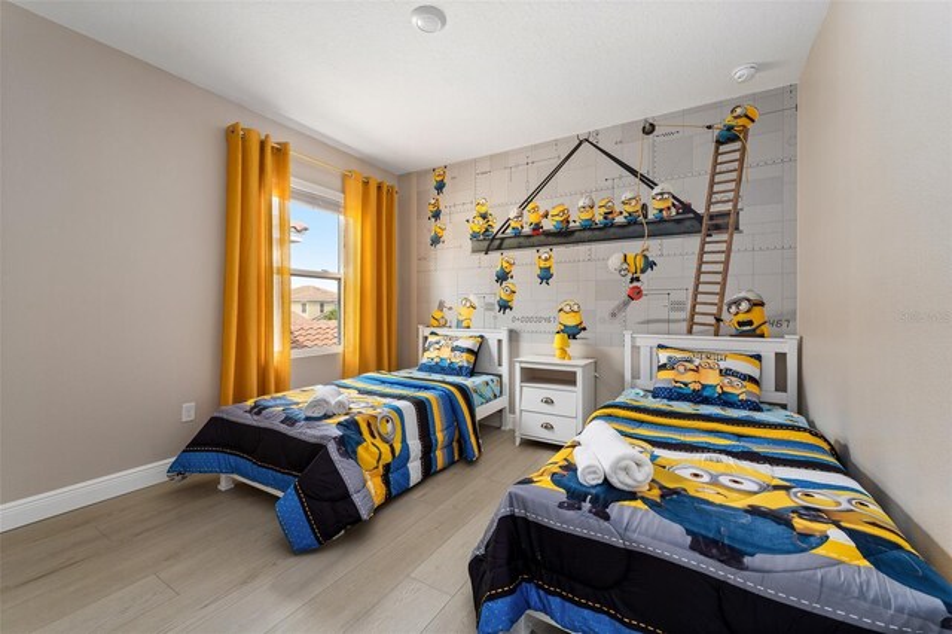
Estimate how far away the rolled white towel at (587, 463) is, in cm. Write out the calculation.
Edge pixels: (582, 445), (589, 486)
Real span ≈ 13.2 cm
Span in the image = √((589 - 582)² + (486 - 445)²) = 42 px
Focal length ≈ 390 px
Depth = focal length × real span / span in the image = 390 × 13.2 / 42 = 122.6 cm
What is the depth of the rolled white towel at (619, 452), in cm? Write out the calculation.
Edge pixels: (577, 465), (653, 465)
Real span ≈ 23.5 cm
Span in the image = 653 - 577 = 76 px
Depth = focal length × real span / span in the image = 390 × 23.5 / 76 = 120.6 cm
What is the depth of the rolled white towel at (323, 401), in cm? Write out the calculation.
Edge pixels: (304, 414), (341, 392)
Real span ≈ 23.5 cm
Span in the image = √((341 - 304)² + (414 - 392)²) = 43 px
Depth = focal length × real span / span in the image = 390 × 23.5 / 43 = 213.1 cm
